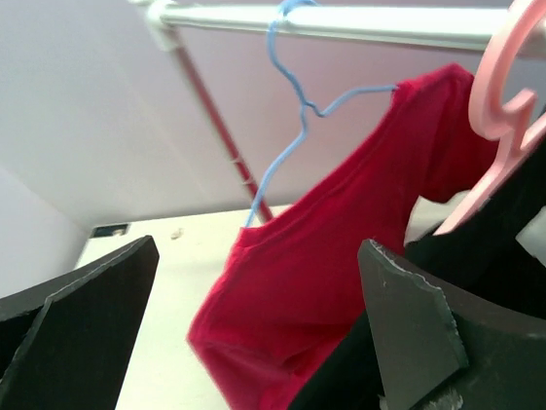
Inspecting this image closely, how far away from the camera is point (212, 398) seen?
0.62 meters

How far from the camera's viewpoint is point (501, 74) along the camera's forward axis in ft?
0.49

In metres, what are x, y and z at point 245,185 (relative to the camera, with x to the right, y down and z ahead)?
(-0.038, -0.027, 0.536)

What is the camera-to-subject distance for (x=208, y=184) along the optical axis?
828 millimetres

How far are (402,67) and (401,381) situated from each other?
549mm

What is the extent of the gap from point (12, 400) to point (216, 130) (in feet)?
1.34

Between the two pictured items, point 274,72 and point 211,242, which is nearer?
point 274,72

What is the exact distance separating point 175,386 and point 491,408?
686 millimetres

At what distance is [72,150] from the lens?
772 mm

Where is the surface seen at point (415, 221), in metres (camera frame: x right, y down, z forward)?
(0.260, 0.030, 0.697)

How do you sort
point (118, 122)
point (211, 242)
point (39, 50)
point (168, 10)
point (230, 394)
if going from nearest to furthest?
point (168, 10)
point (230, 394)
point (39, 50)
point (118, 122)
point (211, 242)

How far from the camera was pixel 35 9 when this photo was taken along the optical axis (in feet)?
1.81

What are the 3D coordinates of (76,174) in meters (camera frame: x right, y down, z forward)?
(-0.431, -0.066, 0.831)

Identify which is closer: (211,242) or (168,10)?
(168,10)

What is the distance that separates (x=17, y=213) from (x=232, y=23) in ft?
2.55

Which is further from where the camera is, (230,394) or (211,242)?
(211,242)

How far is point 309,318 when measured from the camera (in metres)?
0.42

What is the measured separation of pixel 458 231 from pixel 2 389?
0.23 metres

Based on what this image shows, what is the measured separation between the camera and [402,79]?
0.58m

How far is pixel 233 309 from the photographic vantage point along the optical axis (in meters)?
0.35

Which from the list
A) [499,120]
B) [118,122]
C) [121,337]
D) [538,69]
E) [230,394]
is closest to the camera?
[121,337]

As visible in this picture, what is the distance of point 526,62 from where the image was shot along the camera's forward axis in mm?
532

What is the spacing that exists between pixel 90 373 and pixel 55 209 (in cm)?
95.7
